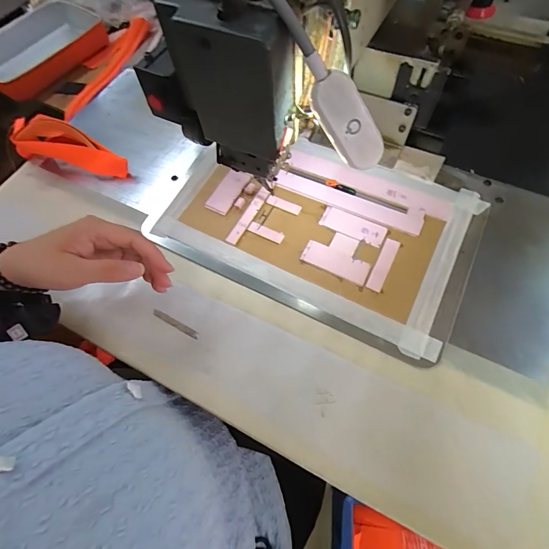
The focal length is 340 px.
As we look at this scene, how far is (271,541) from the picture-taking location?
1.397 feet

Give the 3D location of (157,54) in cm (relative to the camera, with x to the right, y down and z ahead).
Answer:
(-10.4, -19.7, 30.4)

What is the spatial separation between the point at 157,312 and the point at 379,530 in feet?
1.469

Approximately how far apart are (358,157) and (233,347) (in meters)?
0.227

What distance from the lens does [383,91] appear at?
0.441 m

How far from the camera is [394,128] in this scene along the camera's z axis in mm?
446

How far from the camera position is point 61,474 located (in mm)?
214

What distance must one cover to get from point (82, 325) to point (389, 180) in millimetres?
420

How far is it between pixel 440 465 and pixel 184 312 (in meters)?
0.296

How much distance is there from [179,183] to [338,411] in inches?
13.95

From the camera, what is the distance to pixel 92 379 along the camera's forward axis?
285 mm

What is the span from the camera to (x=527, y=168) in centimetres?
53.9

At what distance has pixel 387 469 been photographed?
312mm

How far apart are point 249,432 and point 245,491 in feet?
0.314

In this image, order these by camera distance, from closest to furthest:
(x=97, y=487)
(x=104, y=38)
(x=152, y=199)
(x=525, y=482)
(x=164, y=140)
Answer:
(x=97, y=487) → (x=525, y=482) → (x=152, y=199) → (x=164, y=140) → (x=104, y=38)

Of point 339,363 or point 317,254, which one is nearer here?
point 339,363

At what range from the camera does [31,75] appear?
67.9 centimetres

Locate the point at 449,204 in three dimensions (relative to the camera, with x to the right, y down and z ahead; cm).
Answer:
(22.2, -8.8, 43.0)

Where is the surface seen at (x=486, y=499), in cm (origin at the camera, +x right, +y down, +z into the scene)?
(18.5, 19.6, 29.7)

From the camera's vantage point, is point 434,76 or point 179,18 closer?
point 179,18

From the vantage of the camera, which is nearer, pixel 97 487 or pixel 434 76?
pixel 97 487

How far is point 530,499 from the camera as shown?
0.964 feet

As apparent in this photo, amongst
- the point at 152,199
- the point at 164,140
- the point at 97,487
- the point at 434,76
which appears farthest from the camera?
the point at 164,140
